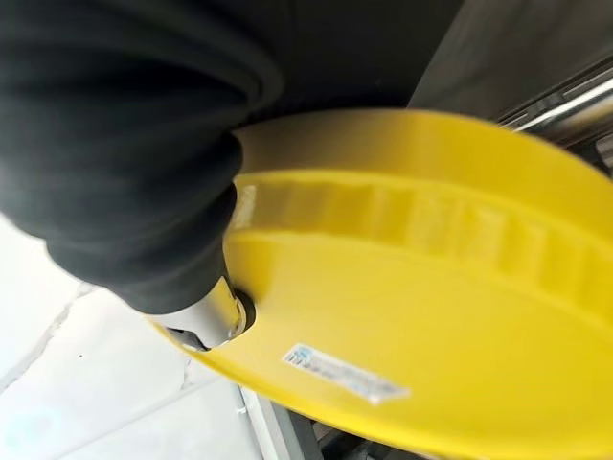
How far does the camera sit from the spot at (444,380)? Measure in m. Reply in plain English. Somewhere near 0.127 m.
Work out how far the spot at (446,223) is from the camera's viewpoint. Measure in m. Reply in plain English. 0.065 m.
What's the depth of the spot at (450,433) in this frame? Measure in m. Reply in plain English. 0.161 m or so.
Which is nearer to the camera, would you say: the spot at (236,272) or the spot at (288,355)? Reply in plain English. Pretty sure it's the spot at (236,272).
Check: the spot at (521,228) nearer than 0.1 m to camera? Yep.
